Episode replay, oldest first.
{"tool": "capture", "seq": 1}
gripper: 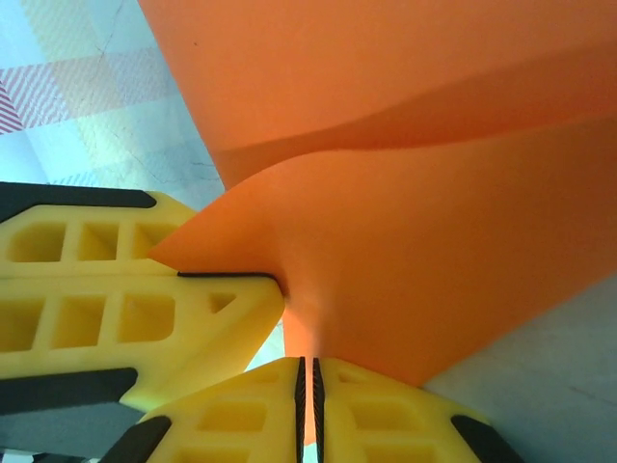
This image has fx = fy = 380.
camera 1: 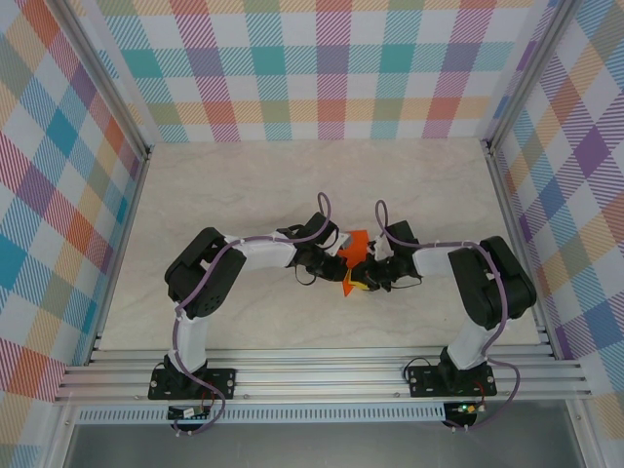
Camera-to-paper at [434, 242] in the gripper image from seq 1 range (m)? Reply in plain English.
Roughly 0.052 metres from the viewpoint.

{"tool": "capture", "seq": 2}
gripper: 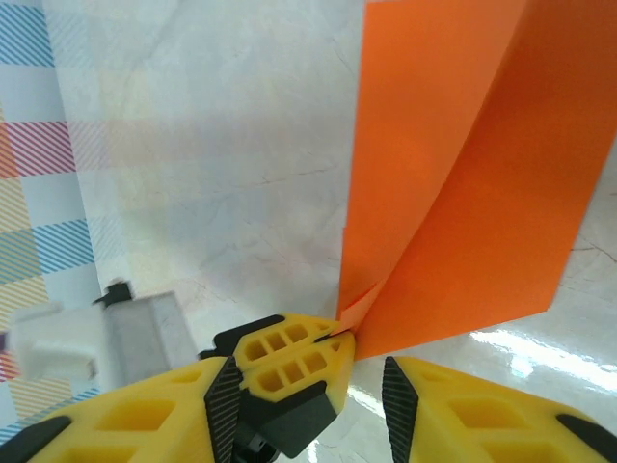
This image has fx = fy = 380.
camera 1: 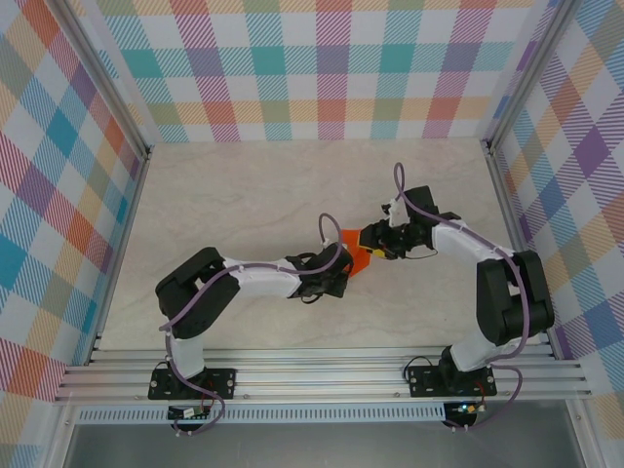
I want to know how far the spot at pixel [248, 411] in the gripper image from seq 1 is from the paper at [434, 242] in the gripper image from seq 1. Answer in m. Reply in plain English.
roughly 0.046 metres

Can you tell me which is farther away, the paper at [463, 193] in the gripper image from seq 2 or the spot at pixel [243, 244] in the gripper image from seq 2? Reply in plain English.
The spot at pixel [243, 244] in the gripper image from seq 2, it's more distant.

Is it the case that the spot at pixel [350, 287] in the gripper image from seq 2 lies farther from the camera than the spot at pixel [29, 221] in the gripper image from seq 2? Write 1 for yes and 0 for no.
0

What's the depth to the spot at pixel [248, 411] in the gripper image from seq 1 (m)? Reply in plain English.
Roughly 0.069 metres from the viewpoint.

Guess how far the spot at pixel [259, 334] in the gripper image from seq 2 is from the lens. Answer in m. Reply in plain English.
The depth is 0.191 metres.

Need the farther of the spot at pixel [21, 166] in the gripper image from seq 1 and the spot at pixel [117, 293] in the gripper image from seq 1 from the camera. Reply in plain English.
The spot at pixel [21, 166] in the gripper image from seq 1, it's more distant.

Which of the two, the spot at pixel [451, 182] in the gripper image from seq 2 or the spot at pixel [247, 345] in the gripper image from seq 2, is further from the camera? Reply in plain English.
Probably the spot at pixel [247, 345] in the gripper image from seq 2.

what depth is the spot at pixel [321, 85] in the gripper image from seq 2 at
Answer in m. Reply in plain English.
I'd estimate 0.188 metres.

